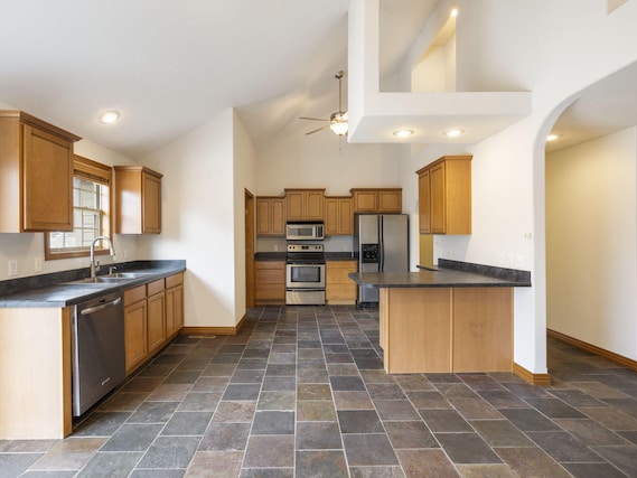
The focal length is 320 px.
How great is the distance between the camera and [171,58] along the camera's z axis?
2.73 meters

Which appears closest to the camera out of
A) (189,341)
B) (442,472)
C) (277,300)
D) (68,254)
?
(442,472)

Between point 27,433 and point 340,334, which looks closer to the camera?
point 27,433

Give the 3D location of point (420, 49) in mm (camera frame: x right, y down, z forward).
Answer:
(1608, -3010, 5194)

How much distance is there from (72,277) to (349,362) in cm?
284

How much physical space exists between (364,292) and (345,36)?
13.3ft

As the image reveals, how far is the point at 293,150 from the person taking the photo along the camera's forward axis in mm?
6802

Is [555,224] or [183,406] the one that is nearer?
[183,406]

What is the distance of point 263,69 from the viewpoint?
3598 mm

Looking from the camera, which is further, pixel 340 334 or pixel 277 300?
pixel 277 300

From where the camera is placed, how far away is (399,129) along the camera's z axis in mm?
3095

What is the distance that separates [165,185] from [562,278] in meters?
5.09

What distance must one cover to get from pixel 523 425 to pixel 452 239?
2.50 m

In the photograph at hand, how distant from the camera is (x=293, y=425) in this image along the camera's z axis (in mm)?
2192

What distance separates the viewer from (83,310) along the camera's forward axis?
85.2 inches

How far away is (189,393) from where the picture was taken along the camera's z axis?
8.63ft

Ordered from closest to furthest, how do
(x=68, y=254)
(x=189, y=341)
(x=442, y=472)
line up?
(x=442, y=472), (x=68, y=254), (x=189, y=341)

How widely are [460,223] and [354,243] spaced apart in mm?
2826

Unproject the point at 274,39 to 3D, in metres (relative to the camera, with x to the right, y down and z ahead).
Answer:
(-0.45, -2.00, 3.21)

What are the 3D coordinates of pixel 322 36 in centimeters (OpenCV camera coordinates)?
(4, -228, 362)

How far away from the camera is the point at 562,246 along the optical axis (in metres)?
4.01

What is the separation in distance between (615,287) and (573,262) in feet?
1.65

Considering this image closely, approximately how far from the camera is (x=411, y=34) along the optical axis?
16.9 feet
